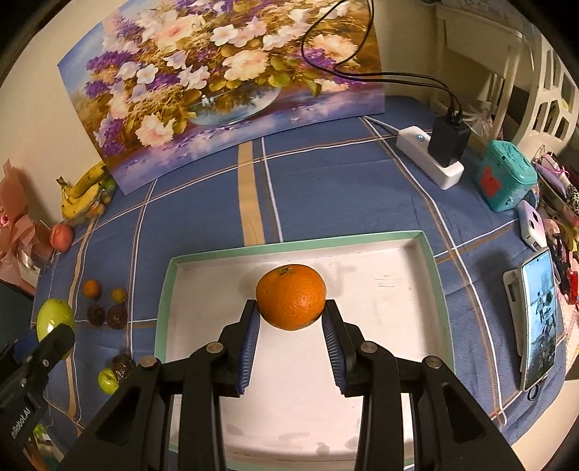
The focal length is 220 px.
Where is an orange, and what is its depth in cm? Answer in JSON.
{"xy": [290, 293], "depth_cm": 10.0}
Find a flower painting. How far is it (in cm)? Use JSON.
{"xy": [167, 84], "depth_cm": 25.7}
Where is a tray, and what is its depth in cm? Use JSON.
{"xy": [292, 419], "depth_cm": 16.4}
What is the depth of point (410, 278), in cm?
20.6
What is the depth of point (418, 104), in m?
0.37
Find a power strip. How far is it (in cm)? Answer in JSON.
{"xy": [413, 141], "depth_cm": 26.6}
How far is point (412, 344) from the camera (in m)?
0.17
